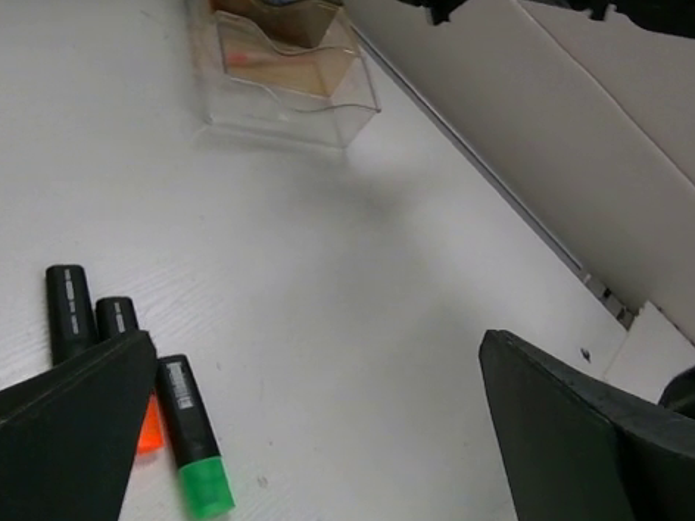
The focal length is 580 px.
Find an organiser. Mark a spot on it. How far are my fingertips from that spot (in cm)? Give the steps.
Where the fingertips would meet: pixel (315, 342), depth ~ 14.9 cm
Organiser: pixel (280, 71), depth ~ 61.6 cm
Ahead = object depth - fingertip depth = 61.6 - 14.9 = 46.7 cm
Right of the fingertips ~ -5.6 cm
Down from the fingertips ~ -23.9 cm
Distance = sqrt(ahead**2 + right**2 + down**2) = sqrt(46.7**2 + (-5.6)**2 + (-23.9)**2) = 52.8 cm
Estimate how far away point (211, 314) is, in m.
0.421
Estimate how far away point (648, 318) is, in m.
0.692
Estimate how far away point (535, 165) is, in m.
0.733
